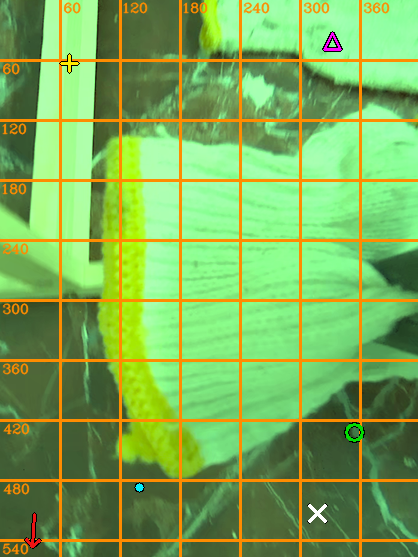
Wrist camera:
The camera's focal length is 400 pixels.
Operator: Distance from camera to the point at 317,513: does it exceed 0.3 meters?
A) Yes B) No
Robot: B)
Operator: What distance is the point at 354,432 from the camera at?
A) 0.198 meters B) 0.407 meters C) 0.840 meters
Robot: A)
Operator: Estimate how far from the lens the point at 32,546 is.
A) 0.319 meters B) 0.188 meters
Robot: B)
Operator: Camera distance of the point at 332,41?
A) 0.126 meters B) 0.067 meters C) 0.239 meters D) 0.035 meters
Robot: C)
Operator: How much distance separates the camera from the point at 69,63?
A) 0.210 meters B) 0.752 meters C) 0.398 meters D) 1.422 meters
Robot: A)
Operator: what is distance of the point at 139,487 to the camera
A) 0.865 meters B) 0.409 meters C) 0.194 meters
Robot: C)
